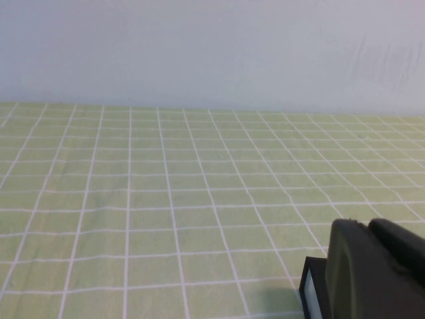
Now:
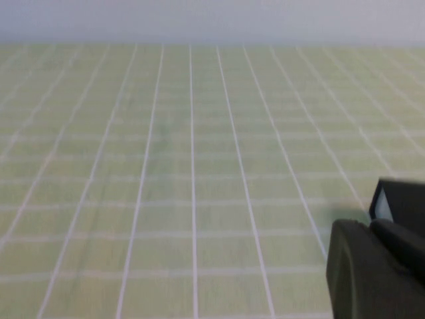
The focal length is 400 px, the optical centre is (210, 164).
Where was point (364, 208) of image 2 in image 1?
[294, 287]
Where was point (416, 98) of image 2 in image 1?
[341, 167]
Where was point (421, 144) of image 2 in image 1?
[346, 215]
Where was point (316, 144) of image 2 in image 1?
[250, 216]
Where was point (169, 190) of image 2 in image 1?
[100, 273]
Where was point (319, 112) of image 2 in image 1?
[253, 181]
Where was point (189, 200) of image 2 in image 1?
[121, 284]
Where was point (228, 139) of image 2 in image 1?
[165, 211]
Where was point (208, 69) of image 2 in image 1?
[148, 132]
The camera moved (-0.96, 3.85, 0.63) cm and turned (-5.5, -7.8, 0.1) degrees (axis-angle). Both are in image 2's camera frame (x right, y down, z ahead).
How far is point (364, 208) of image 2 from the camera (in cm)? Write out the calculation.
Match in image 1: (294, 287)
Lens distortion: small
With the camera's turn undone = (294, 287) rotated by (5.5, 7.8, -0.1) degrees = (350, 250)
Parallax in y = 250 - 208 = 42 px
Pixels from centre = 250 - 164 = 86 px
Depth = (focal length · move down - pixels from centre · move ahead) / parallax = (400 · 3.85 - 86 · 0.63) / 42 = (1540 - 54.18) / 42 = 1485.82 / 42 = 35.4 cm
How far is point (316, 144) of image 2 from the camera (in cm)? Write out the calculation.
Match in image 1: (250, 216)
Lens distortion: small
With the camera's turn undone = (250, 216) rotated by (5.5, 7.8, -0.1) degrees = (306, 178)
Parallax in y = 178 - 144 = 34 px
Pixels from centre = 178 - 164 = 14 px
Depth = (focal length · move down - pixels from centre · move ahead) / parallax = (400 · 3.85 - 14 · 0.63) / 34 = (1540 - 8.82) / 34 = 1531.18 / 34 = 45.0 cm
